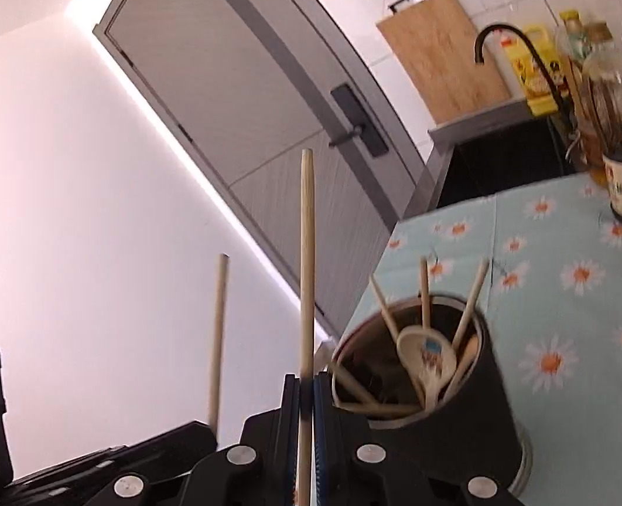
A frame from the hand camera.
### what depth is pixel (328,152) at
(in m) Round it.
1.30 m

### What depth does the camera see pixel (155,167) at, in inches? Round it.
58 in

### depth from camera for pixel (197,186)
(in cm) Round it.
162 cm

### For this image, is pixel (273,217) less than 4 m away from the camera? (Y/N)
Y

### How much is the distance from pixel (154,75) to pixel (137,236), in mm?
726 mm

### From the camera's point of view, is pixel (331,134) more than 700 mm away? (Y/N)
Y

